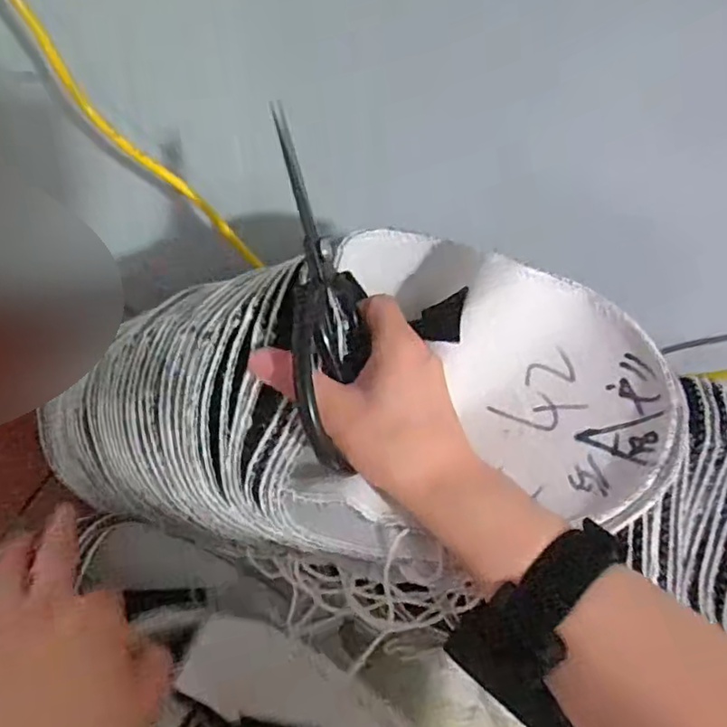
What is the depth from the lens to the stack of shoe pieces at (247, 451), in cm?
40.4
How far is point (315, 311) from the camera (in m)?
0.334
